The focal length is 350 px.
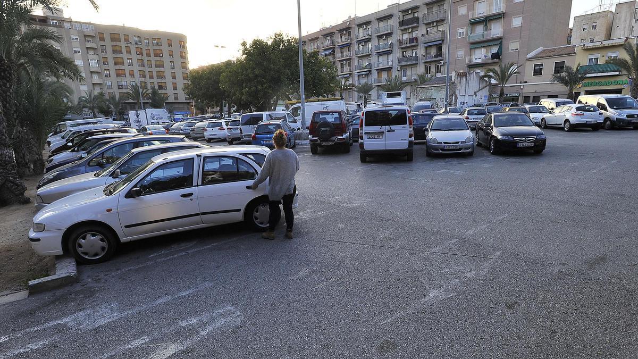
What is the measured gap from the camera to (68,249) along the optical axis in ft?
16.4

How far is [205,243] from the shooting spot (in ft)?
18.1

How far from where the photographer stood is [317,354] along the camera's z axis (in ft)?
9.49

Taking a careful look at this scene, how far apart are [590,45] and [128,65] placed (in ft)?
262

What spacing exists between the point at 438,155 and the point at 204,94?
4829 cm

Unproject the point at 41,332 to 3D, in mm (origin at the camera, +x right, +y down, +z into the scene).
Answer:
(-2759, 1518, 3453)

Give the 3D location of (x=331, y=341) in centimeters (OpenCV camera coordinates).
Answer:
(11, 142, 305)

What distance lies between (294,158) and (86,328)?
10.8ft

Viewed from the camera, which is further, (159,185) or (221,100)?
(221,100)

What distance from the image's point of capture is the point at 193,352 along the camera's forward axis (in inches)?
118

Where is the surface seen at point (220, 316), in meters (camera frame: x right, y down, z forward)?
(-0.99, 1.38, 3.51)

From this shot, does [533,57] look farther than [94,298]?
Yes

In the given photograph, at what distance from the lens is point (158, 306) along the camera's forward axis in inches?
148

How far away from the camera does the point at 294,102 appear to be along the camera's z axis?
1432 inches

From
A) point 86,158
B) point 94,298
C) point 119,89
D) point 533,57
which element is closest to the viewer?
point 94,298

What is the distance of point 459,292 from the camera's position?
3.72 m

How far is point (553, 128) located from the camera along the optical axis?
2159cm

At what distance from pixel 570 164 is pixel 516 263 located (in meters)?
8.13

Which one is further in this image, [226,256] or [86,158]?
[86,158]

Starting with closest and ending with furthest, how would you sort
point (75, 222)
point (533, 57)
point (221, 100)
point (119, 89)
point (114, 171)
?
point (75, 222), point (114, 171), point (533, 57), point (221, 100), point (119, 89)

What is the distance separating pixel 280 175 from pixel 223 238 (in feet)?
4.90

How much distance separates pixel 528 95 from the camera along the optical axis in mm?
43312

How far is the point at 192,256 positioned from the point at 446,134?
10.4 meters
